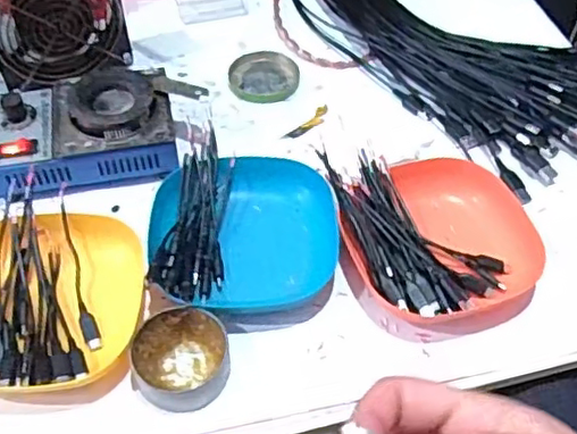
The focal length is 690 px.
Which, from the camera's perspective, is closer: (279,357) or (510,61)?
(279,357)

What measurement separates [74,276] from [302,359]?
18.0 centimetres

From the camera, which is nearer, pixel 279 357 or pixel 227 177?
pixel 279 357

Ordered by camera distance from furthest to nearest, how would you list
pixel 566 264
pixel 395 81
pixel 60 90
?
pixel 395 81 → pixel 60 90 → pixel 566 264

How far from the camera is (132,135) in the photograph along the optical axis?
562 mm

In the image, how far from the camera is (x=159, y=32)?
720 mm

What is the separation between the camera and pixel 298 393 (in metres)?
0.467

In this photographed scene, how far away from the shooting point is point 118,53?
662 mm

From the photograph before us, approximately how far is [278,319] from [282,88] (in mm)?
250

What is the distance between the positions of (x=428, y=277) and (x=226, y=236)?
0.157 metres

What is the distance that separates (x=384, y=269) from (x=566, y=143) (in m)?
0.223

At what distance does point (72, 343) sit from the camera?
18.77 inches

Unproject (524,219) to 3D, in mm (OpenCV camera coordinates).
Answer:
(179, 2, 524)

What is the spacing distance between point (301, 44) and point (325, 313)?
1.004ft

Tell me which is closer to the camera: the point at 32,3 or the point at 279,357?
the point at 279,357

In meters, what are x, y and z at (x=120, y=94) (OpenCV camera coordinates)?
(-0.138, -0.100, 0.574)

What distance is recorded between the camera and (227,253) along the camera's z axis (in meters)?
0.530

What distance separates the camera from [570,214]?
55.8cm

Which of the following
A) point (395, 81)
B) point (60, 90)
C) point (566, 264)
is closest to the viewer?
point (566, 264)

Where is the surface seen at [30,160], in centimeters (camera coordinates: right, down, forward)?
(-20.1, -4.4, 54.5)

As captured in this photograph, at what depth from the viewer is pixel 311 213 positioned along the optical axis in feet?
1.797

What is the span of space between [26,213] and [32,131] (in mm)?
79

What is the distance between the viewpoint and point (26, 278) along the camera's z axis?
50.6 cm
